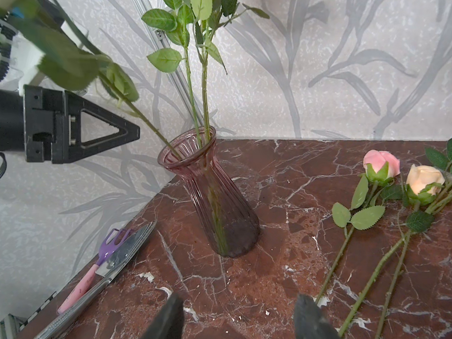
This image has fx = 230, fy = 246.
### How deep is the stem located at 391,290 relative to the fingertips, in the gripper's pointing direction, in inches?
Around 5.4 inches.

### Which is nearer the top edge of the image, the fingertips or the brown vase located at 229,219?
The brown vase located at 229,219.

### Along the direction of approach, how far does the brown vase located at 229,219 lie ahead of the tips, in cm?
Around 26.0 centimeters.

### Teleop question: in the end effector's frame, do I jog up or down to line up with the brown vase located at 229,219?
Down.

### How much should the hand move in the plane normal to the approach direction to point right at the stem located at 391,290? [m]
0.199 meters right and 0.171 meters down.

